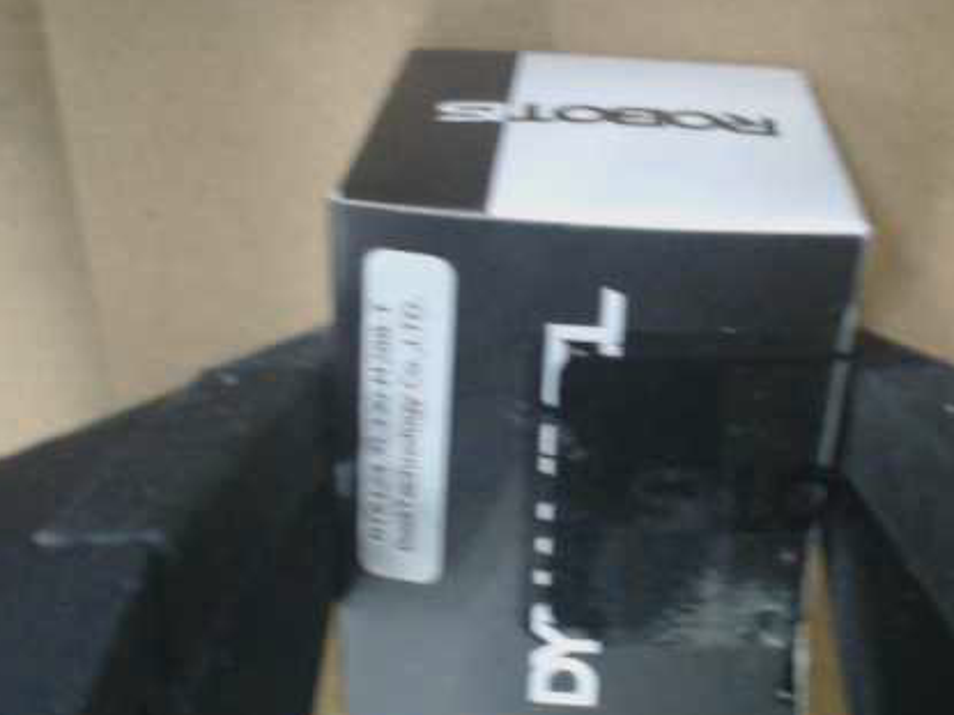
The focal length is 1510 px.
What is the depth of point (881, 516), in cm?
11.9
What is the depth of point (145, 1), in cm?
18.0
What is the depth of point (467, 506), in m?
0.141
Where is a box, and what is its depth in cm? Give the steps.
Position in the image: (596, 256)
Endpoints: (336, 386), (836, 418)
Span in the image = √((836 − 336)² + (418 − 386)²) = 501 px
Real span ≈ 4.5 cm
Depth = focal length × real span / span in the image = 1510 × 4.5 / 501 = 13.6 cm
